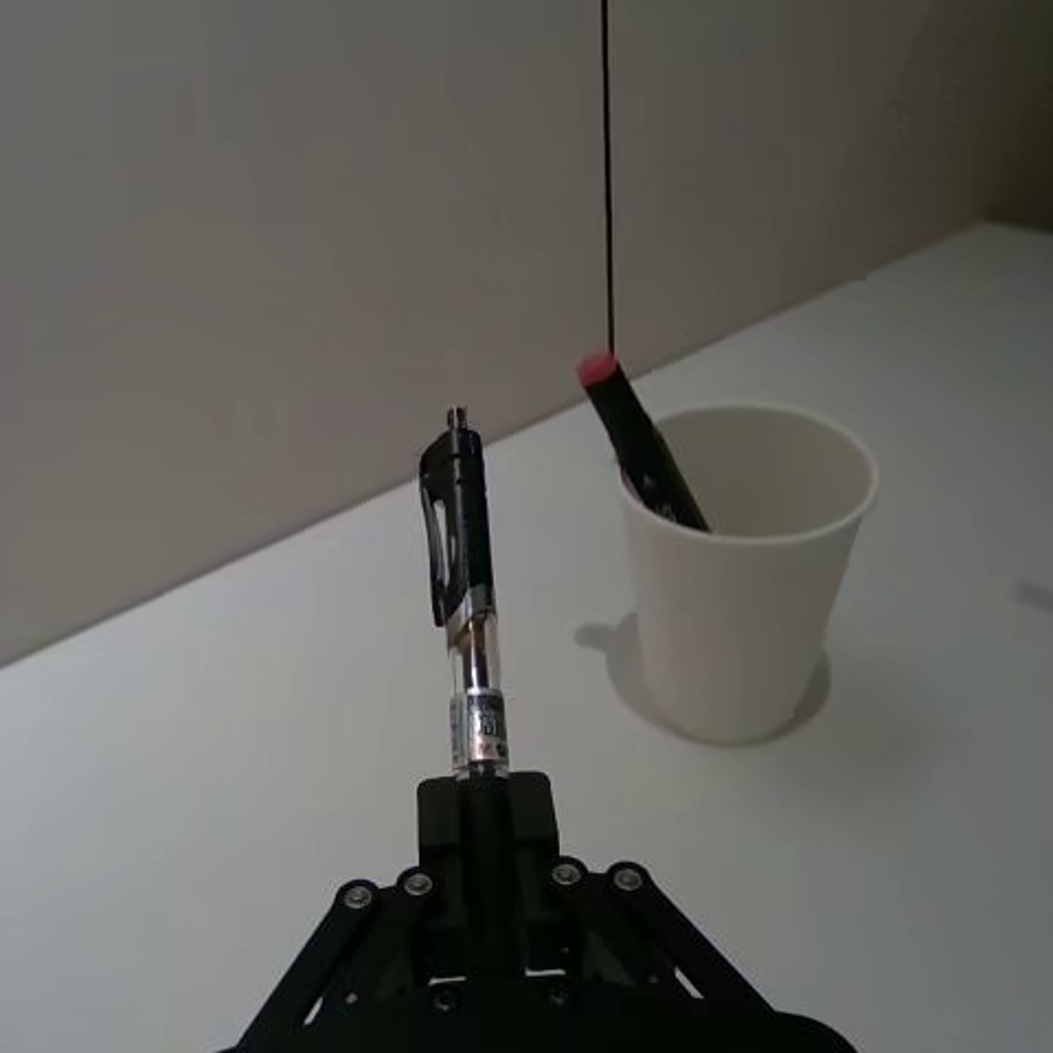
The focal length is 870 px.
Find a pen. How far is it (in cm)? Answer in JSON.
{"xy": [643, 455], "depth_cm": 29.9}
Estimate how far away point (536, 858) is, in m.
0.151
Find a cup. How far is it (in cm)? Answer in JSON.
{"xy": [736, 602], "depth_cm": 28.5}
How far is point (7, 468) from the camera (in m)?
0.399
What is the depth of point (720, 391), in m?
0.573
